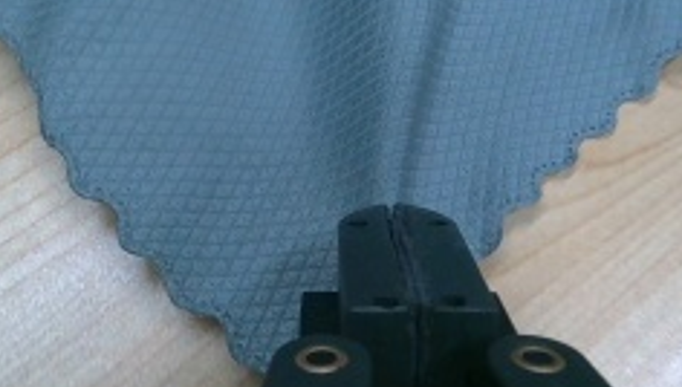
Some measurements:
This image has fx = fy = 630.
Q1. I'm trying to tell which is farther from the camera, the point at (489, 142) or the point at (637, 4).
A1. point at (637, 4)

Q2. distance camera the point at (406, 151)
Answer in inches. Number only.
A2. 4.4

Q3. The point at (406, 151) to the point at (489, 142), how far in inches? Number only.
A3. 0.6

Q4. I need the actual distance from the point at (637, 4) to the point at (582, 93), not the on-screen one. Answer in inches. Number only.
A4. 1.5

